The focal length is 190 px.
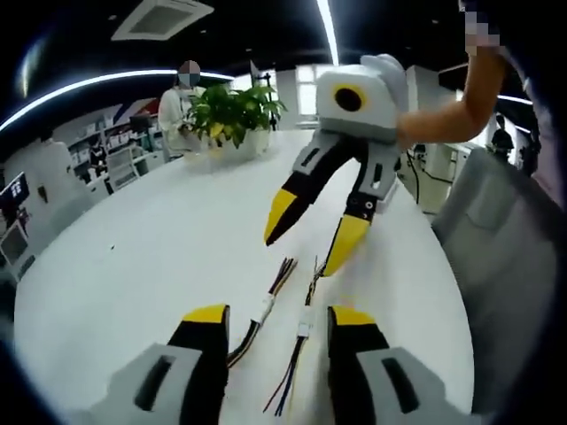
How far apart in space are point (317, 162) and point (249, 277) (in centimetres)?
15.2

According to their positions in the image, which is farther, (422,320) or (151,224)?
(151,224)

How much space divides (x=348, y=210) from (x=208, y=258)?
0.20 metres

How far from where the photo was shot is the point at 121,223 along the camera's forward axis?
368mm

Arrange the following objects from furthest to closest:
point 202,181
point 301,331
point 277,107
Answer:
1. point 277,107
2. point 202,181
3. point 301,331

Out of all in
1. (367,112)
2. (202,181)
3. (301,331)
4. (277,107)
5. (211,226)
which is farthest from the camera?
(277,107)

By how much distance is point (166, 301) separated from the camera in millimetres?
183

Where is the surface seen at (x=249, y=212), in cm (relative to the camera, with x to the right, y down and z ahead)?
(-6.4, -1.5, 35.6)

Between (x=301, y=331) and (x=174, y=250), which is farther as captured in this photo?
(x=174, y=250)

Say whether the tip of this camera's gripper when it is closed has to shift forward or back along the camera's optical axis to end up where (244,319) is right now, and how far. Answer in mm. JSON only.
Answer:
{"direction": "forward", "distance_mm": 44}

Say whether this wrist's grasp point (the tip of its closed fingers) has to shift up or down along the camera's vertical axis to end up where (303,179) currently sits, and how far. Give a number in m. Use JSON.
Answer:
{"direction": "up", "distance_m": 0.088}

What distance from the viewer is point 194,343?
63 mm

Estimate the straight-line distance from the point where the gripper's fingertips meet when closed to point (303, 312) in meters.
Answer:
0.07

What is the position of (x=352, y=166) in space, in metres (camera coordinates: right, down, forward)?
(0.230, -0.179, 0.570)

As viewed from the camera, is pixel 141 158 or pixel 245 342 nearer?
pixel 245 342

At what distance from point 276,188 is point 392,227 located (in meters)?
0.28

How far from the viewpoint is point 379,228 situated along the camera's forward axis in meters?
0.28

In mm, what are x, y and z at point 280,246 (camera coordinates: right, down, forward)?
(-3, 37, 263)

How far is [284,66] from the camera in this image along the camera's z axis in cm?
449.6

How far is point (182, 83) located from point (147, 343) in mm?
1780

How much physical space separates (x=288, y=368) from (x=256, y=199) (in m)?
0.33

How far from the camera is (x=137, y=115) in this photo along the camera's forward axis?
2.93 metres

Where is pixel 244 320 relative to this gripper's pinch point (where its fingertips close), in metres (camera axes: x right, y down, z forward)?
(-0.036, 0.051, 0.042)

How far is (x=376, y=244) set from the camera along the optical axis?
245mm

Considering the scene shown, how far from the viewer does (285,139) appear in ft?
3.89

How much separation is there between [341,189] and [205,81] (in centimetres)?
674.6

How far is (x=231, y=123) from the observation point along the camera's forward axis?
1.882 feet
